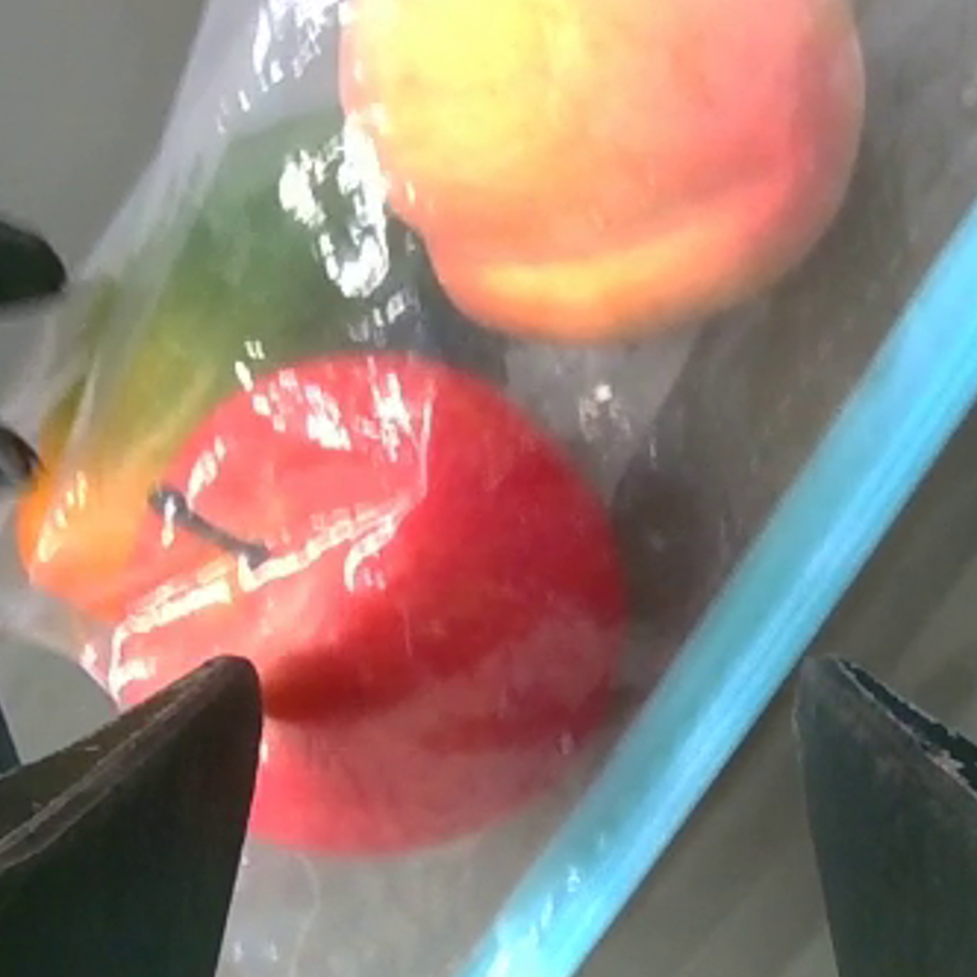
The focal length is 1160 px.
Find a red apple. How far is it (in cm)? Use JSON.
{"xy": [369, 531], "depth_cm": 15.9}
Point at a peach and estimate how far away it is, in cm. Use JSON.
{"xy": [604, 60], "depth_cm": 15.3}
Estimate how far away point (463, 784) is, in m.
0.17
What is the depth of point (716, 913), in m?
0.18
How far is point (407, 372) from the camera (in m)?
0.17
